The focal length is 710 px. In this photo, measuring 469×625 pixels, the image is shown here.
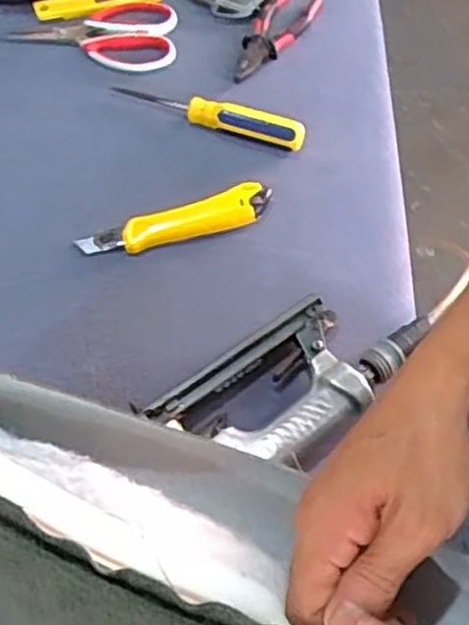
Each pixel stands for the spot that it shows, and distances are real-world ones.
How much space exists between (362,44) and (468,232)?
3.147 ft

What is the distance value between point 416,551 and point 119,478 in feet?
0.448

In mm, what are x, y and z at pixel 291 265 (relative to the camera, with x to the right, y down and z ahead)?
(51, -42, 633)

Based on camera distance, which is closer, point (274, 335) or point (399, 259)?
point (274, 335)

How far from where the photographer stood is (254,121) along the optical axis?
68.1cm

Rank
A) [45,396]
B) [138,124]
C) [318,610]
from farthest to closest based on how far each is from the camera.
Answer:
[138,124], [45,396], [318,610]

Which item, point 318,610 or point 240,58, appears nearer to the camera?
point 318,610

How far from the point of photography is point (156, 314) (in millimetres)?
609

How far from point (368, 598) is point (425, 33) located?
1832mm

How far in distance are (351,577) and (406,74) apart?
5.556ft

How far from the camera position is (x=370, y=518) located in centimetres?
29.9

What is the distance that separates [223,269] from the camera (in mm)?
628

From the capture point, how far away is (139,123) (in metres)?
0.705

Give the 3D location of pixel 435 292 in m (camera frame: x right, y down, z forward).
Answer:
(0.419, -0.041, 1.468)

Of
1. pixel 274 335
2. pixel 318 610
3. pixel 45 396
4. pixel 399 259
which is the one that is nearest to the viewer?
pixel 318 610

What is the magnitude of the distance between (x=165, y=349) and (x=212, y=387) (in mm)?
72

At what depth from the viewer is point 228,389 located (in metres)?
0.556

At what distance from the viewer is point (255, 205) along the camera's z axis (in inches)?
25.35

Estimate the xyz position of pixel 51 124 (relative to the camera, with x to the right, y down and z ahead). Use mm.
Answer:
(-180, -185, 706)

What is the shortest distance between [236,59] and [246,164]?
0.137 meters

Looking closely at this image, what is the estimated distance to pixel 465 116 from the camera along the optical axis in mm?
1754

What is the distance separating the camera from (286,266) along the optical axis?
63.3 centimetres

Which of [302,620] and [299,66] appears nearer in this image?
[302,620]
